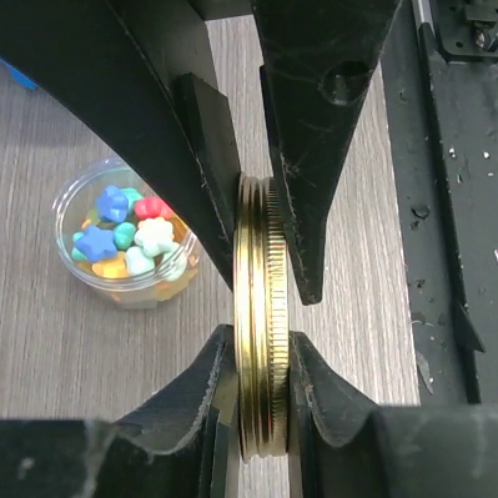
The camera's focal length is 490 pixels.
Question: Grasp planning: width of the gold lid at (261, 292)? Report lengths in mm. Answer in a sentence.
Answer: Side to side, the width of the gold lid at (261, 292) is about 12 millimeters.

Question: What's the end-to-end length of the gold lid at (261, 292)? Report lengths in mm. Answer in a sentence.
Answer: The length of the gold lid at (261, 292) is about 71 millimeters.

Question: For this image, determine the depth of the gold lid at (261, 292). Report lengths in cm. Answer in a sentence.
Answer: From the viewpoint of this photo, the gold lid at (261, 292) is 11.1 centimeters away.

